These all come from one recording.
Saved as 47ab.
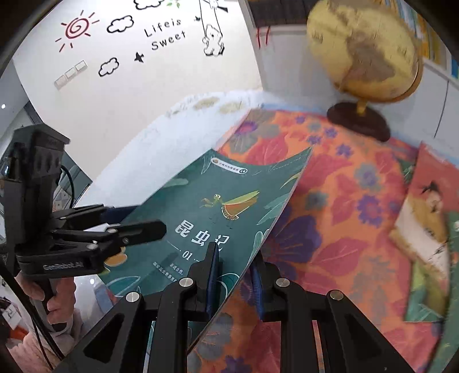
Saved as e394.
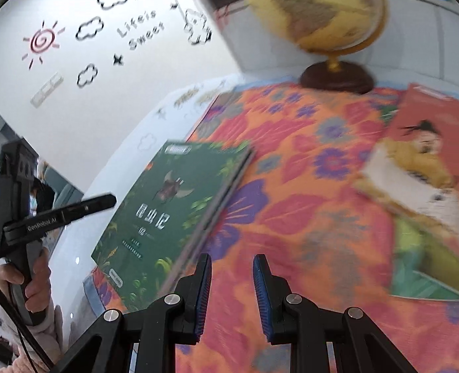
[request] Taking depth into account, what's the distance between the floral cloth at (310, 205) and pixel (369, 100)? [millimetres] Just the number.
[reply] 190
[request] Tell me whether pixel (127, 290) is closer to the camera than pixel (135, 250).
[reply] Yes
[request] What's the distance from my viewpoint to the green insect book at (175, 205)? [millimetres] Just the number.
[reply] 223
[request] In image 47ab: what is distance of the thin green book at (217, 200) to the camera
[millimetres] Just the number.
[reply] 180
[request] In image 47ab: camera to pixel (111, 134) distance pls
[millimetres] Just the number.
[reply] 1026
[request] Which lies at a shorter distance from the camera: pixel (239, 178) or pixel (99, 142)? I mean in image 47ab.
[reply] pixel (239, 178)
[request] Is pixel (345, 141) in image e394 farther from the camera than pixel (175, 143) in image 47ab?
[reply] No
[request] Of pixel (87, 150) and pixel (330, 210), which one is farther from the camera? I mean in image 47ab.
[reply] pixel (87, 150)
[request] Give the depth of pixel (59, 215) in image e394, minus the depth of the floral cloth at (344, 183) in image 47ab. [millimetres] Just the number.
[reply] -42
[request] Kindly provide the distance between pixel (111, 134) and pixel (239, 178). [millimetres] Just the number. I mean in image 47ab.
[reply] 1325
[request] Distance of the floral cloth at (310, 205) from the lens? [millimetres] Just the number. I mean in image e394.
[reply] 165
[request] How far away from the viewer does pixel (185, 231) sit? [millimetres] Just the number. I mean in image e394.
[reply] 193
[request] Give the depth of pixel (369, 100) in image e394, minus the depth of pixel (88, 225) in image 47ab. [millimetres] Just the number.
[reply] 70
